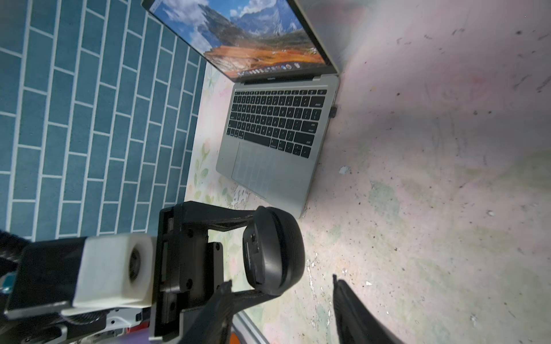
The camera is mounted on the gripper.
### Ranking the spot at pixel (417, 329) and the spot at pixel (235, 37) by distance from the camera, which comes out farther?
spot at pixel (235, 37)

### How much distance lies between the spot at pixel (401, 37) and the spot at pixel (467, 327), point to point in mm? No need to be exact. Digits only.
294

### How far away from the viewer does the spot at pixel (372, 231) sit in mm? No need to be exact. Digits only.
240

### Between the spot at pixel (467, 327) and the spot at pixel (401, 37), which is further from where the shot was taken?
spot at pixel (401, 37)

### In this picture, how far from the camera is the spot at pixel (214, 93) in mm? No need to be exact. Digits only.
580

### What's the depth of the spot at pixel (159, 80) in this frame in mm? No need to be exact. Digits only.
605

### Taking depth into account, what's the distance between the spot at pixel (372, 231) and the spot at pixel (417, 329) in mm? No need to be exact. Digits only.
98

